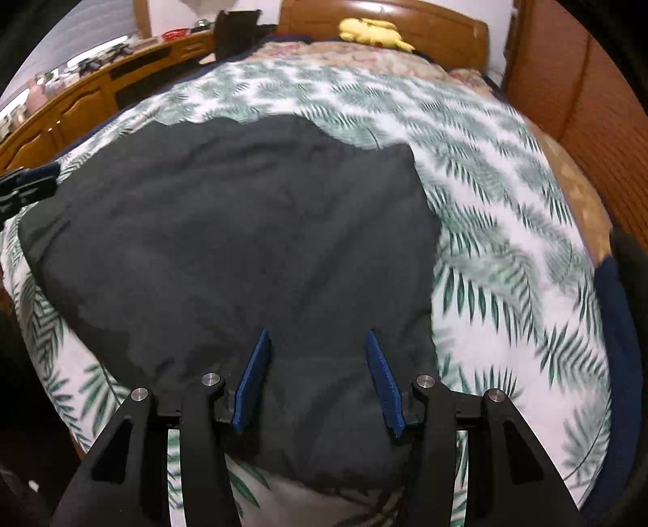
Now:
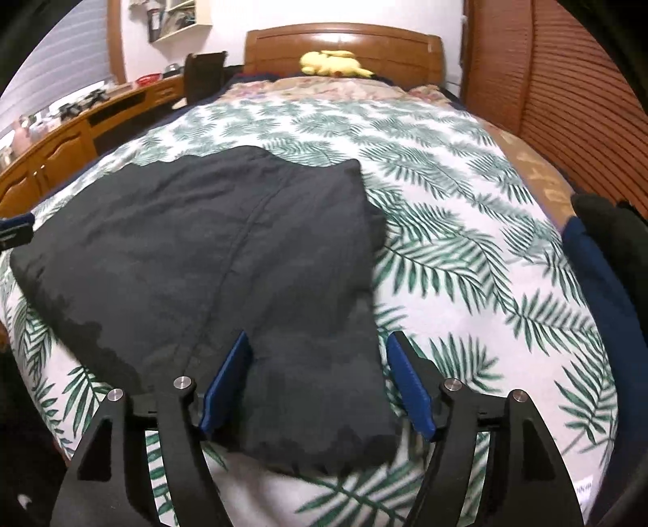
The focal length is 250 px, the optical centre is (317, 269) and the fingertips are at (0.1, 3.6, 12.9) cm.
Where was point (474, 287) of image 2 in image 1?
[515, 315]
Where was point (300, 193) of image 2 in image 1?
[352, 179]
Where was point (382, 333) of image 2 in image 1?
[433, 356]
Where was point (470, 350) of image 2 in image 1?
[505, 381]
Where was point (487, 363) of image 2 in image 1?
[515, 396]
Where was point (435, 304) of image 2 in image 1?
[481, 330]
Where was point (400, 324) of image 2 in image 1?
[450, 350]
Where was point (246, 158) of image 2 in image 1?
[289, 130]
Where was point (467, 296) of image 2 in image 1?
[509, 325]
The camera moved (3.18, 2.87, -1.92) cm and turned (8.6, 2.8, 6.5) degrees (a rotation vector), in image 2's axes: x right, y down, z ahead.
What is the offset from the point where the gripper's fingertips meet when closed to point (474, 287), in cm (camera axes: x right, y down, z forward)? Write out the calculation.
Match in image 1: (515, 315)
Lens distortion: significant, but it mostly cancels in the depth
Corrected for the turn = (515, 315) rotated by (-8.6, -2.8, -6.5) degrees = (508, 330)
Parallax in y = 330 - 287 = 43 px
Pixels from centre = 330 - 269 = 61 px
Depth = (focal length * move down - pixels from centre * move ahead) / parallax = (250 * 2.87 - 61 * (-1.92)) / 43 = (717.5 - (-117.12)) / 43 = 834.62 / 43 = 19.4 cm
Right of the camera ~ 14.3 cm
Down from the camera ~ 1.7 cm
Offset = (right, down, depth) - fingertips = (14.3, 1.7, 19.4) - (0.1, 3.6, 12.9) = (14.2, -1.9, 6.5) cm
Would the fingertips close on that exact spot? no
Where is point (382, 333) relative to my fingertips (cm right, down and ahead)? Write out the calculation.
Match in image 1: (433, 356)
Lens distortion: too large to triangulate
Depth ~ 15.2 cm
Right of the camera ~ 4.2 cm
Down from the camera ~ 4.1 cm
Offset = (right, down, depth) - fingertips = (4.2, 4.1, 15.2) - (0.1, 3.6, 12.9) = (4.1, 0.5, 2.3) cm
Would the fingertips close on that exact spot? no
